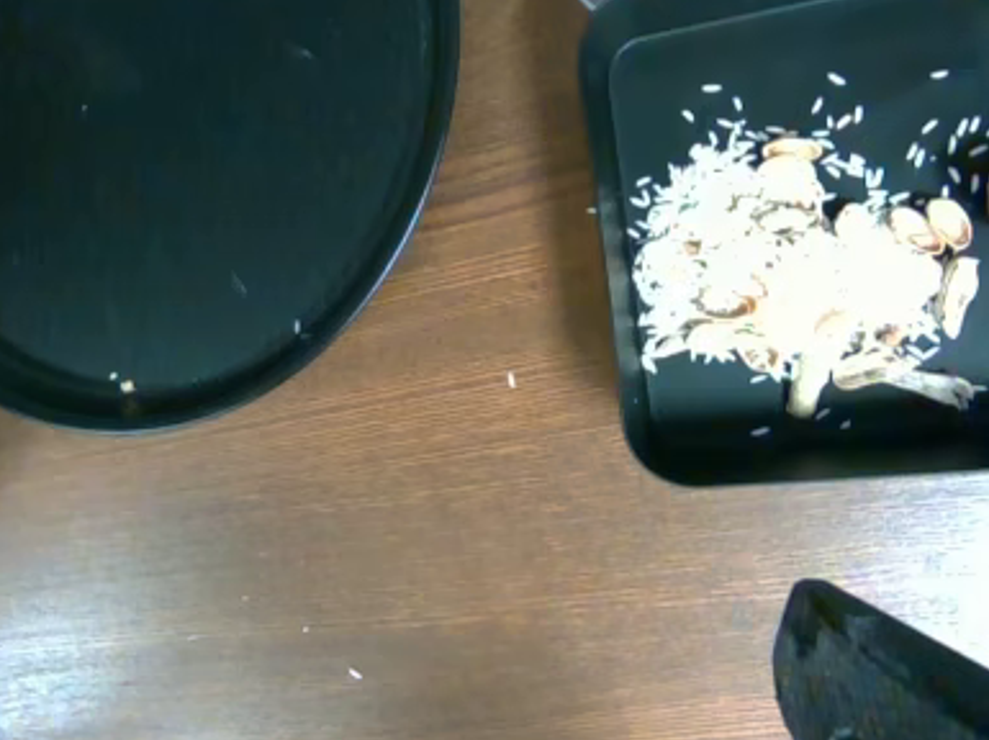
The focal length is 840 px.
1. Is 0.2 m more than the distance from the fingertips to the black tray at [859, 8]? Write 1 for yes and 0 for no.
0
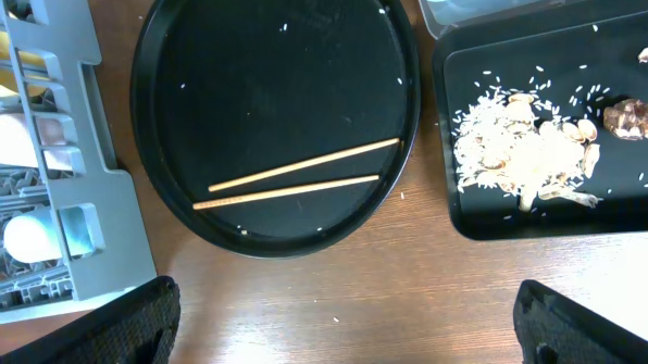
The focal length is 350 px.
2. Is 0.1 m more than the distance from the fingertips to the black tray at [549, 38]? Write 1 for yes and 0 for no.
0
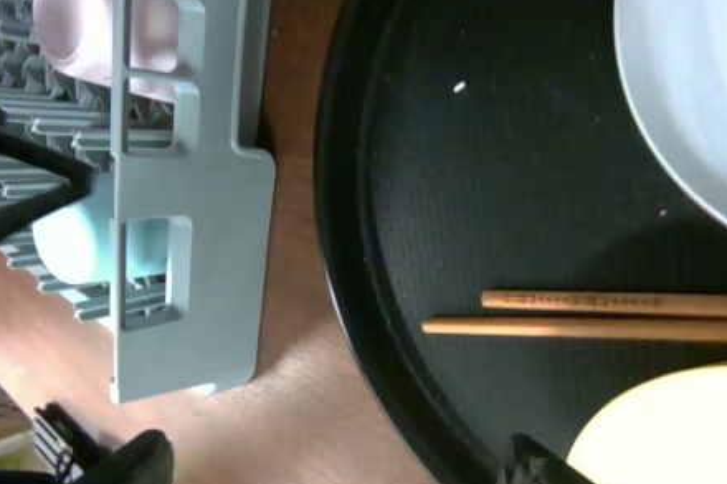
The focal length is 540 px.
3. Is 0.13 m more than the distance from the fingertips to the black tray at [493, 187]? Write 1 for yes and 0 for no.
0
